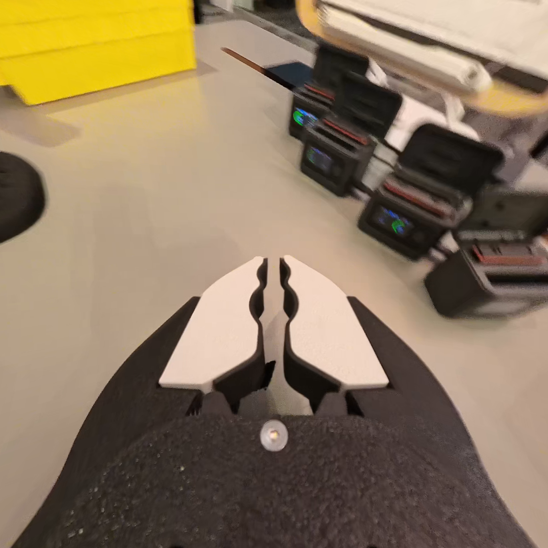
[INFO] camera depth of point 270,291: 200 mm
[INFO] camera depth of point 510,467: 149 mm
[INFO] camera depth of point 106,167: 264 mm
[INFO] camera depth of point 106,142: 288 mm
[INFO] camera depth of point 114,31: 320 mm
